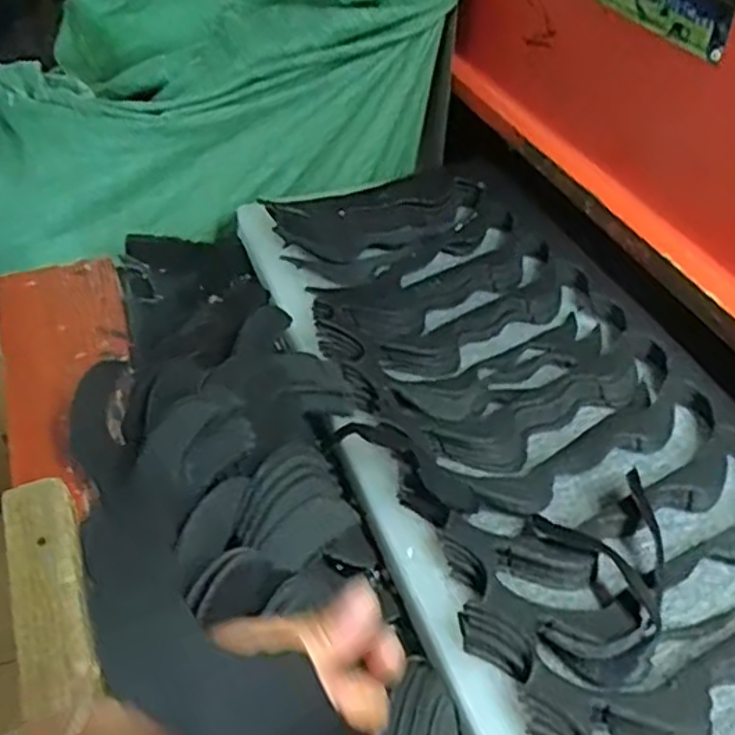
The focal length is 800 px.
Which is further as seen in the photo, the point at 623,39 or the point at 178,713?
the point at 623,39

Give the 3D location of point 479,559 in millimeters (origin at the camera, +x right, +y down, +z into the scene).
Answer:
(70, 120, 509)

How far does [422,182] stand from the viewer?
33.12 inches

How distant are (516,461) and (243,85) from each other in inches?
18.46

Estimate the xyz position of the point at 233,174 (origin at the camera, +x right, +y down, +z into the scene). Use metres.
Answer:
(-0.143, -0.207, 0.854)

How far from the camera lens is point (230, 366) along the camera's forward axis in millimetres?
605

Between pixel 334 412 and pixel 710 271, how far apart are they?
0.998 ft

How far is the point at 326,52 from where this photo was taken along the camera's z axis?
2.608 ft

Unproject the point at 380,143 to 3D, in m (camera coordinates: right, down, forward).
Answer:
(0.014, -0.245, 0.872)

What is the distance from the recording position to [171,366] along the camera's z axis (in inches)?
23.46

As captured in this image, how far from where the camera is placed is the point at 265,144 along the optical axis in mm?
845

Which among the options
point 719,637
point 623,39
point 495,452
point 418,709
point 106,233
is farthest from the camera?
point 106,233

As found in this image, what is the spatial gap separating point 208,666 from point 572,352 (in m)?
0.464

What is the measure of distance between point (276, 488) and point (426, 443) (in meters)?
0.125

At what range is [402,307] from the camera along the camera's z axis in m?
0.699

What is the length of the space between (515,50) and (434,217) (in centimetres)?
19.6

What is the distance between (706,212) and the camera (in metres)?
0.604

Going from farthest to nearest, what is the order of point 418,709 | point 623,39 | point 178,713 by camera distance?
point 623,39, point 418,709, point 178,713

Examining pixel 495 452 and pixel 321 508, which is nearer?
pixel 321 508

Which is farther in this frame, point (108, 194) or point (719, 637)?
point (108, 194)

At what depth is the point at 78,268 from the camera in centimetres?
73.6

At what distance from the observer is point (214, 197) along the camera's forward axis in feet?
2.839

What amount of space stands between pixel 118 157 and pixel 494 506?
539mm
